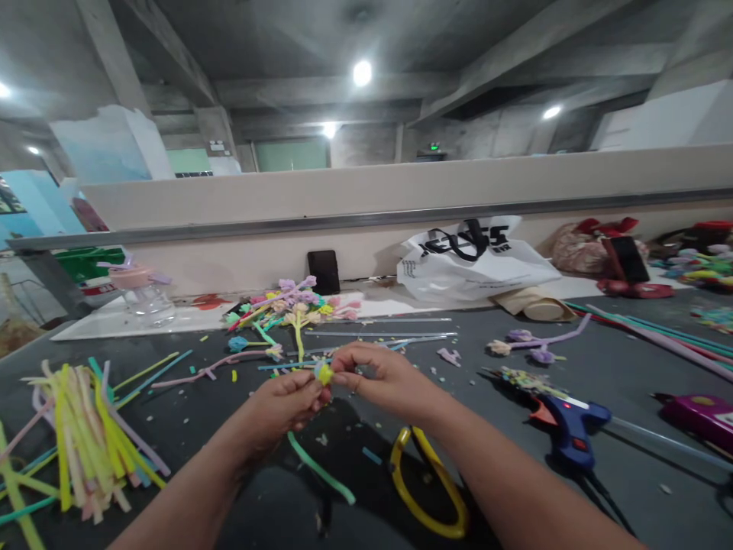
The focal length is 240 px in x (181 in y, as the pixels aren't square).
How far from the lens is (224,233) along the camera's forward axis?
1.677 ft

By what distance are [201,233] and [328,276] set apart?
355 millimetres

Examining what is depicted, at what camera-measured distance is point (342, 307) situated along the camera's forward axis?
563 mm

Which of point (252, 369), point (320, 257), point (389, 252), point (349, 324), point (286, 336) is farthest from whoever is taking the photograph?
point (389, 252)

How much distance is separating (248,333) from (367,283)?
0.399 meters

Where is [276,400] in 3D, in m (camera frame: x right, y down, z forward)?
(-0.086, 0.162, 0.216)

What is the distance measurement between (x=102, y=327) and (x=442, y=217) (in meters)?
0.942

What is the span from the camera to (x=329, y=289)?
680mm

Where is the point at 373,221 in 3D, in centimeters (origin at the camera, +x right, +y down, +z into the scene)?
(1.3, -17.4, 60.8)

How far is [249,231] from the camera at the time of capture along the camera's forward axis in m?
0.529

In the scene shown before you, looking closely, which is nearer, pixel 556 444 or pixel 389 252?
pixel 556 444

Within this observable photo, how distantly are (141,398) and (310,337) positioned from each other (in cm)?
29.9

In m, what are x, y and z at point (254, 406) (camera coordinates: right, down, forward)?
(-0.106, 0.166, 0.208)

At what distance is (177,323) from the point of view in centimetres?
50.1

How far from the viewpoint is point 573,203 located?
30.04 inches

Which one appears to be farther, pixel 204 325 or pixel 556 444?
pixel 204 325

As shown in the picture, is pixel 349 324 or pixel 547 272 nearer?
pixel 349 324

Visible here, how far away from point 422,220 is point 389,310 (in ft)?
1.028

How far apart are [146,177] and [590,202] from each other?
2462mm

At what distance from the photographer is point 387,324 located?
534mm

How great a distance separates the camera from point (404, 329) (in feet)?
1.702

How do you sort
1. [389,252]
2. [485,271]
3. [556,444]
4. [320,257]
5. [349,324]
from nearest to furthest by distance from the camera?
[556,444], [349,324], [485,271], [320,257], [389,252]

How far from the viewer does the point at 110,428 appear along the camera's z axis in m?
0.245
